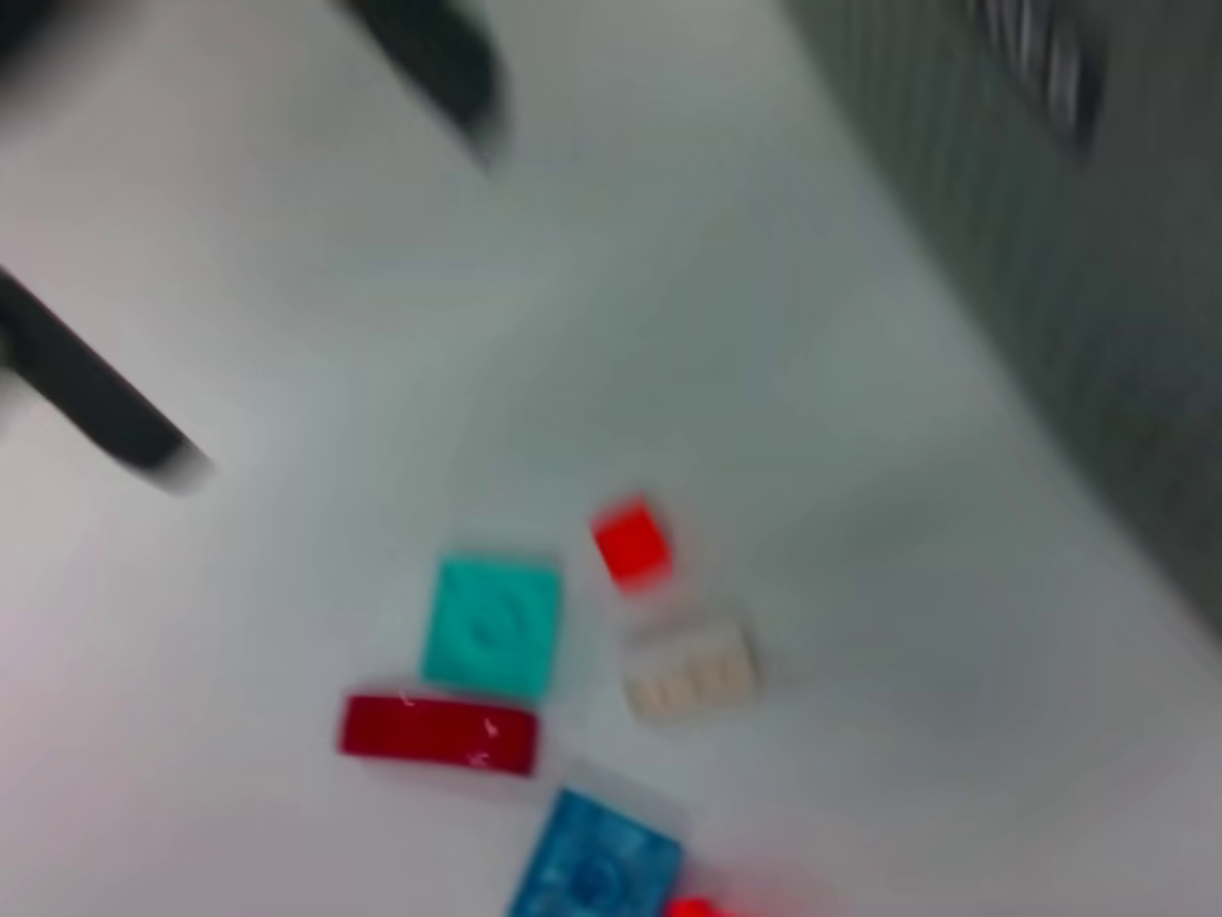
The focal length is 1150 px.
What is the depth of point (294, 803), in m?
0.298
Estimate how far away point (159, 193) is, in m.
0.364
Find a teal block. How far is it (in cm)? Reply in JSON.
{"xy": [493, 625], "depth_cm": 29.4}
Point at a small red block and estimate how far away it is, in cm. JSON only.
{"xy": [434, 730], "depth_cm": 28.8}
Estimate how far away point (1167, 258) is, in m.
0.201
